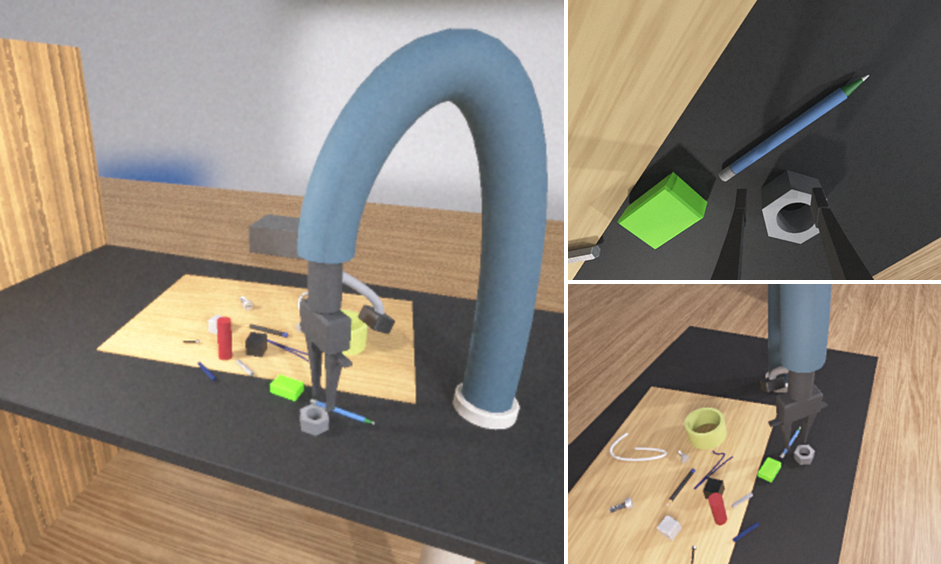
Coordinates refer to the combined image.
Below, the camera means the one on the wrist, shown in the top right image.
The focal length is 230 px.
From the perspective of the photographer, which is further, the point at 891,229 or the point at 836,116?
the point at 891,229

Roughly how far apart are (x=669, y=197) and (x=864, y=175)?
125 mm

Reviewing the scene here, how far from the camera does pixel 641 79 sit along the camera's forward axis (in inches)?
4.81

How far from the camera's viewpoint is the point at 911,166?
150mm

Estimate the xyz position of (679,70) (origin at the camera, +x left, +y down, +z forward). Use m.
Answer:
(0.039, -0.036, 0.120)

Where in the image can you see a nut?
(784,194)

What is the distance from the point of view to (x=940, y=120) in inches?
5.37

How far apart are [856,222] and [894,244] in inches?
1.64

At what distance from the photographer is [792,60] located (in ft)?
0.398

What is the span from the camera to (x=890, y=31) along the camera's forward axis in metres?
0.116

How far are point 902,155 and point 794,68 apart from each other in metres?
0.090

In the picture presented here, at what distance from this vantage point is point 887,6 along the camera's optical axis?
111 millimetres

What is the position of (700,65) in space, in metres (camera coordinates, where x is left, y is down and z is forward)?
(0.028, -0.038, 0.119)

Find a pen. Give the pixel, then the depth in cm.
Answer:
[791,129], 13.1 cm

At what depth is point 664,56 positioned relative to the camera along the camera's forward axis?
11.7 centimetres

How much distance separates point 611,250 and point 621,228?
2.7cm

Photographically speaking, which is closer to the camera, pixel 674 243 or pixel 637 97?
pixel 637 97

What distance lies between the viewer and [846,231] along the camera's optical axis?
0.174 metres

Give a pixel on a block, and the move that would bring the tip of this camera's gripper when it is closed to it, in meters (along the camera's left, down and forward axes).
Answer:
(663, 211), offset (0.069, 0.012, 0.015)

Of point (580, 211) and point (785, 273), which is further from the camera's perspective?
point (785, 273)
